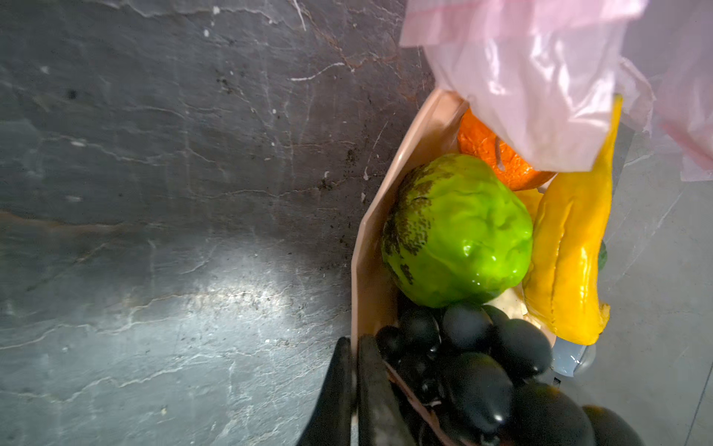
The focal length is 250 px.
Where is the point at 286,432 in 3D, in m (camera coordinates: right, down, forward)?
(-0.045, 0.133, 0.163)

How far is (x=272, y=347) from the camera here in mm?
147

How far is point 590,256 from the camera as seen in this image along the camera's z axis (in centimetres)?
11.7

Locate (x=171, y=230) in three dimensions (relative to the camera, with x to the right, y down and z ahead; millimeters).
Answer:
(-81, 7, 110)

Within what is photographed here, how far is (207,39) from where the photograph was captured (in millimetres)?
105

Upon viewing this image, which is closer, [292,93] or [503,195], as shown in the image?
[503,195]

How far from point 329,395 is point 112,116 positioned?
0.119m

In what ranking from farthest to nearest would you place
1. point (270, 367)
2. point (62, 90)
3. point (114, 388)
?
point (270, 367), point (114, 388), point (62, 90)

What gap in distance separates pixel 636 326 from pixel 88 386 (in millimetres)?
817

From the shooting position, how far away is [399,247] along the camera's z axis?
0.373ft

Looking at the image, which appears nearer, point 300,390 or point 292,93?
point 292,93

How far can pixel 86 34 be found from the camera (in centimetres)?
8.6

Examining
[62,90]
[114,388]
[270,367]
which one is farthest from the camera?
[270,367]

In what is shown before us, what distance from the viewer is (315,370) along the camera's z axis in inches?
6.61

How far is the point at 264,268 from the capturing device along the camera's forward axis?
13.6 cm

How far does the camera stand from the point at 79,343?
0.100 meters

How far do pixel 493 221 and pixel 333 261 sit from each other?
96mm

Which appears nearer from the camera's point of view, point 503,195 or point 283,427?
point 503,195

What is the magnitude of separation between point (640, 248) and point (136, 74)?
32.54 inches

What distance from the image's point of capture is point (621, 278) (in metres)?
0.543

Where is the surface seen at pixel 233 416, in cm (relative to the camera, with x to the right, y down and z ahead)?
(-6.9, 10.7, 14.1)

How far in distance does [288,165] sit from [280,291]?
0.221 feet

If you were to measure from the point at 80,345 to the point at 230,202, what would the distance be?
7.7 centimetres
